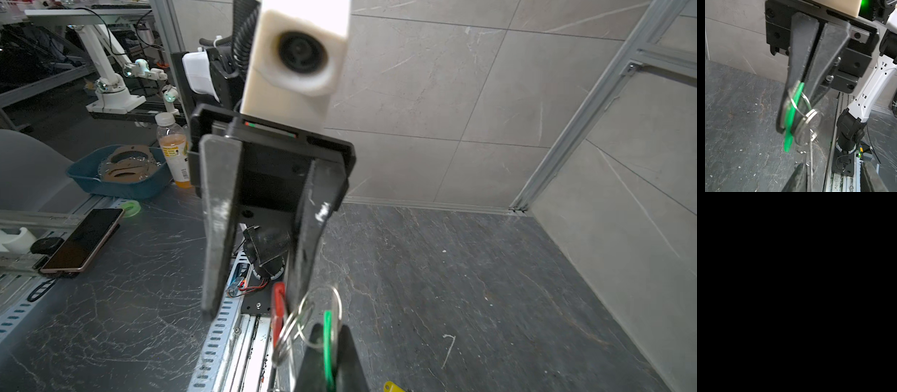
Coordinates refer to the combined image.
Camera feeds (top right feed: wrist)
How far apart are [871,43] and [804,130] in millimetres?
95

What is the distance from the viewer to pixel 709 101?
26.54 inches

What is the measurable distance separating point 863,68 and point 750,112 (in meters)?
0.570

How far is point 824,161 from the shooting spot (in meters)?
0.527

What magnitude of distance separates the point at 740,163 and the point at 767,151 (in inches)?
2.90

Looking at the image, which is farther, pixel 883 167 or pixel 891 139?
pixel 891 139

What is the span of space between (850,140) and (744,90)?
0.493 m

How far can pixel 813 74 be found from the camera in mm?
105

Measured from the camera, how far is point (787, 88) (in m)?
0.102

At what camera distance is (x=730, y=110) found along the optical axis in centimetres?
65.5

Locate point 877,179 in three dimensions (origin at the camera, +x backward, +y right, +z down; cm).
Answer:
(-7.2, 3.6, 3.6)

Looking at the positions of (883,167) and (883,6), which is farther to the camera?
(883,167)

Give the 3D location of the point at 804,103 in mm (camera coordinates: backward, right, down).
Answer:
(-98, 3, 4)

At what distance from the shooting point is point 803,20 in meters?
0.118

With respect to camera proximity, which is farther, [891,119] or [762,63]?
[762,63]

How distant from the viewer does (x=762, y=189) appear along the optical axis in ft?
1.502

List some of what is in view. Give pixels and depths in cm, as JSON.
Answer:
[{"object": "green tag", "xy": [788, 142], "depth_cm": 10.6}, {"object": "green-tagged key", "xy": [791, 123], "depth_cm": 9.7}]

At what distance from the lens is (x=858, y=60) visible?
142 millimetres
